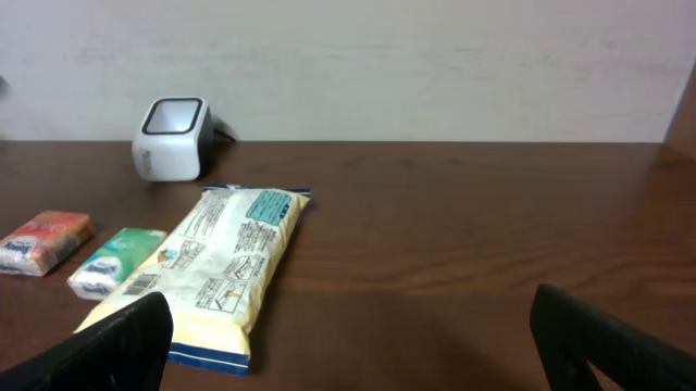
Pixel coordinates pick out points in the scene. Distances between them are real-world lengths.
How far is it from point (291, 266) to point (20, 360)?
0.214 meters

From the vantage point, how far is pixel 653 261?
1.135 feet

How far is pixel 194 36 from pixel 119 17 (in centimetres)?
10.9

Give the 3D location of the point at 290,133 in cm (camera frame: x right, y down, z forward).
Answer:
(-9.2, -10.5, 60.6)

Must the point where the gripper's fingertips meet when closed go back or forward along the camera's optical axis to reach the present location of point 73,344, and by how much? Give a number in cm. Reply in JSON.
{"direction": "back", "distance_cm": 2.7}

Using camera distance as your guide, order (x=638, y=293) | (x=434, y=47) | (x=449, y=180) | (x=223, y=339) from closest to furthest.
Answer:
(x=223, y=339), (x=638, y=293), (x=449, y=180), (x=434, y=47)

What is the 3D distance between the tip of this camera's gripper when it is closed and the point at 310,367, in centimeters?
18.5

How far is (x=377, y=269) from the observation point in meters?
0.339

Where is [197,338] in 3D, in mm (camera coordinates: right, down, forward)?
(-100, 98, 238)

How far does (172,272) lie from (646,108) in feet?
2.382

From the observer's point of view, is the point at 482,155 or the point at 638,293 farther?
the point at 482,155

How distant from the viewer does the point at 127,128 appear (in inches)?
23.85

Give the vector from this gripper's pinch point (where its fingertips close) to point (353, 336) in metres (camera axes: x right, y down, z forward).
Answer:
(0.007, 0.077, 0.182)

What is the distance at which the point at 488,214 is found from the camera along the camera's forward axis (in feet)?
1.369

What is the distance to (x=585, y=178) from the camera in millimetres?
492

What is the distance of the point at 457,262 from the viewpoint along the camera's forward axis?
34.7 cm

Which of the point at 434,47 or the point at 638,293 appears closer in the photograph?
the point at 638,293

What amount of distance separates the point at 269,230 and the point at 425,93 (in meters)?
0.368

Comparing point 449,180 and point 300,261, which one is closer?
point 300,261

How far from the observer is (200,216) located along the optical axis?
1.163 feet

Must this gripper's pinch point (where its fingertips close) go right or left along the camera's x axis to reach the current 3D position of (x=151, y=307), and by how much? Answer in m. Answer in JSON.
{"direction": "left", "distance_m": 0.047}

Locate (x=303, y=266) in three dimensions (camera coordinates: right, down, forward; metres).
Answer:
(-0.040, 0.071, 0.345)

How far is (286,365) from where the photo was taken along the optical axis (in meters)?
0.256

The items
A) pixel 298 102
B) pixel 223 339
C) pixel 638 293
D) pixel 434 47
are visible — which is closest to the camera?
pixel 223 339

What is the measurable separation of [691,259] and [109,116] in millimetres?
810

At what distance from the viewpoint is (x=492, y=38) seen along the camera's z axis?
0.524m

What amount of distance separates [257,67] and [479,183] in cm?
37.5
